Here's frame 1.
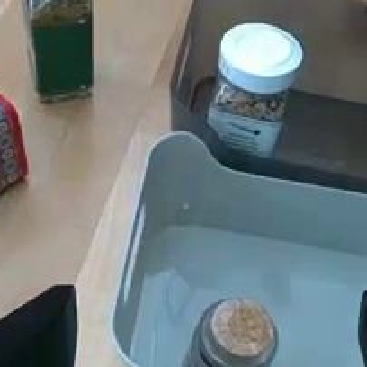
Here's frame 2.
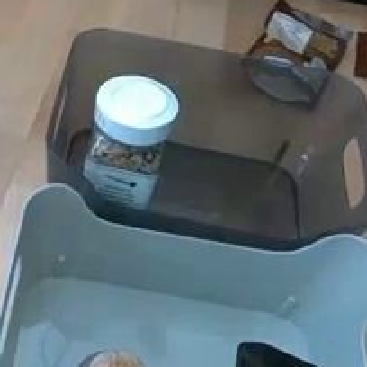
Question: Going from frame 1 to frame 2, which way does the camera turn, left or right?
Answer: right

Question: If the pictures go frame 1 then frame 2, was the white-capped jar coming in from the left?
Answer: no

